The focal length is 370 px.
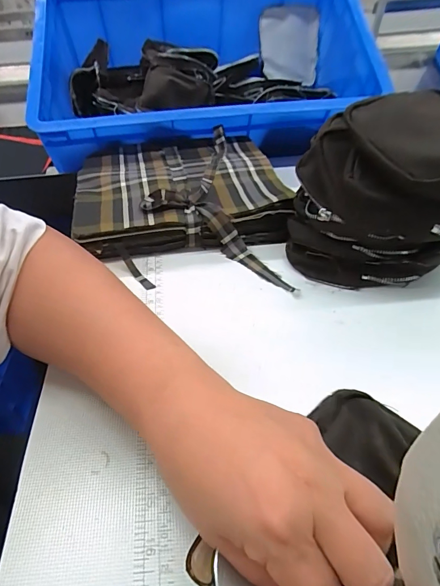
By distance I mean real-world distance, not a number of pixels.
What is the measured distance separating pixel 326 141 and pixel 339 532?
1.081ft

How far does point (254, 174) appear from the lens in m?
0.47

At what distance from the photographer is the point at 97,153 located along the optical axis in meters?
0.54

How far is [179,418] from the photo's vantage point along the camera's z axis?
0.19 meters

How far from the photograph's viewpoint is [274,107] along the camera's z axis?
538 mm

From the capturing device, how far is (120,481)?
0.764 ft

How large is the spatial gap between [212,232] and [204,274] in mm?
49

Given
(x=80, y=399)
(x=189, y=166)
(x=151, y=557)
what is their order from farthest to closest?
(x=189, y=166) > (x=80, y=399) > (x=151, y=557)

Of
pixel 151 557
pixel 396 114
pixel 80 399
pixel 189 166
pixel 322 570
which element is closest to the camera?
pixel 322 570

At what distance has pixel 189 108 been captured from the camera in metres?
0.52

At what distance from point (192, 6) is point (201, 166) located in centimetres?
46.3

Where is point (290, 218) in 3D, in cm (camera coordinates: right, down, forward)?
(7.6, -8.2, 41.5)

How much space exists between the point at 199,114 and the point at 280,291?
306 millimetres

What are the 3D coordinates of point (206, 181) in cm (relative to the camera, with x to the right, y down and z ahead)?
(-1.8, -13.7, 45.2)

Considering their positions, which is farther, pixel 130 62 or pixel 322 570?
pixel 130 62

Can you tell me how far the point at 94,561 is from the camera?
7.94 inches

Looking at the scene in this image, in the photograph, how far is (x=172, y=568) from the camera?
0.655ft

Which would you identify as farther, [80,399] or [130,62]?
[130,62]

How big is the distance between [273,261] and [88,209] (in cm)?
22.6

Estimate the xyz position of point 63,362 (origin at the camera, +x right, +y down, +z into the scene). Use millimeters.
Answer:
(-118, 52, 264)

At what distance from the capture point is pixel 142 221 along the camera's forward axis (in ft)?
1.30

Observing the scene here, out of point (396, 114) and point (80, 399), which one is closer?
point (80, 399)

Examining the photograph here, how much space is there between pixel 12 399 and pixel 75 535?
65.8 centimetres
